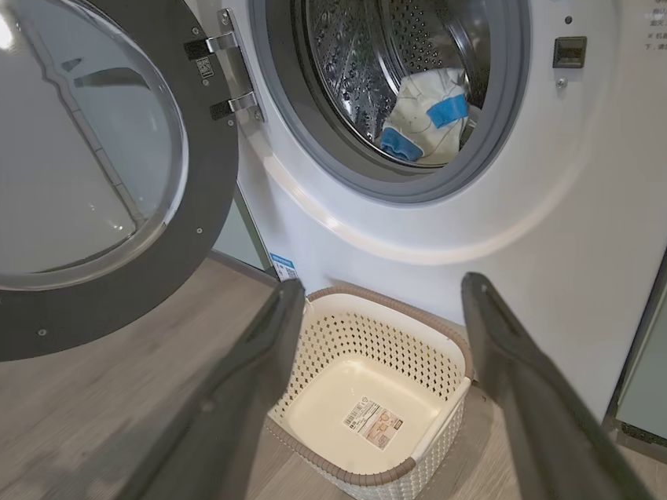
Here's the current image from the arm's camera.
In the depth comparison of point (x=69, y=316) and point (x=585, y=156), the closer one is point (x=585, y=156).
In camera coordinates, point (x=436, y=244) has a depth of 453 mm.
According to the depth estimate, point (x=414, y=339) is 550 mm from the camera.
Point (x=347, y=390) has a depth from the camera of 622 mm.
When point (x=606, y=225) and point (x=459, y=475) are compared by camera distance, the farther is point (x=459, y=475).
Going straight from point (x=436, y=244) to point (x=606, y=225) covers 195 mm.
